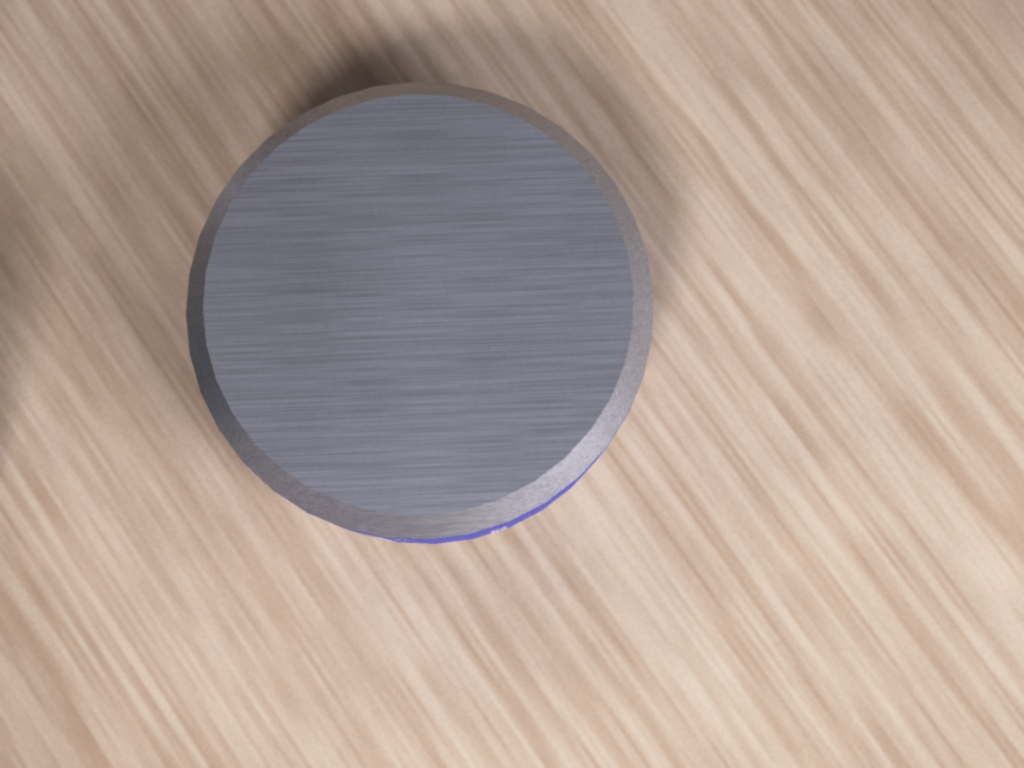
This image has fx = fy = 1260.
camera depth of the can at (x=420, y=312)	22.5 cm
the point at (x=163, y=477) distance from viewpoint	25.5 cm
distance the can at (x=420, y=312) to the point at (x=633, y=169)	6.7 cm
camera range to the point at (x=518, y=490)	22.1 cm
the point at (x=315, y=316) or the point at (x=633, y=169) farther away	the point at (x=633, y=169)
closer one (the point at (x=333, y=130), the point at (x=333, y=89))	the point at (x=333, y=130)
